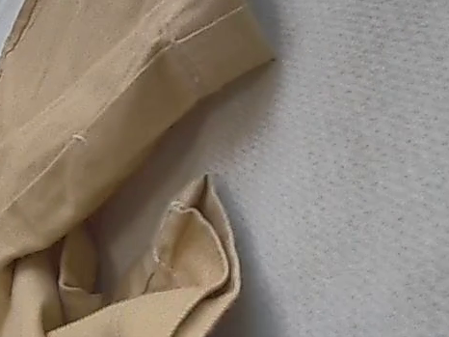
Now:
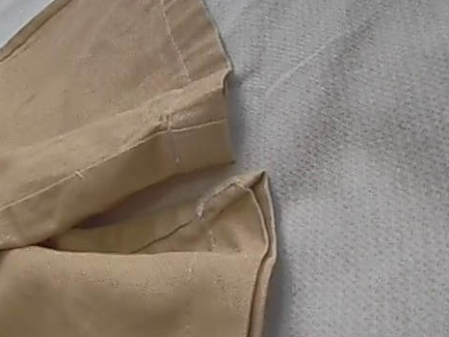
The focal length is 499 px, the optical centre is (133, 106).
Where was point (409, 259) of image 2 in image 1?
out of view
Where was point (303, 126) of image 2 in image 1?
out of view
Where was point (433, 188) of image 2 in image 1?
out of view
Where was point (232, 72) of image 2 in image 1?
out of view
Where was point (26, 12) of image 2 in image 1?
out of view
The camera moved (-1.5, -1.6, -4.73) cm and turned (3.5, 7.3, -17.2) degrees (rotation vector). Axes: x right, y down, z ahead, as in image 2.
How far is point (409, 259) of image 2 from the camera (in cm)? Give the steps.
In image 1: out of view, so can't triangulate
Estimated depth ≈ 10.2 cm
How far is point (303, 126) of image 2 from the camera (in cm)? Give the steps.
In image 1: out of view, so can't triangulate
Estimated depth ≈ 15.2 cm
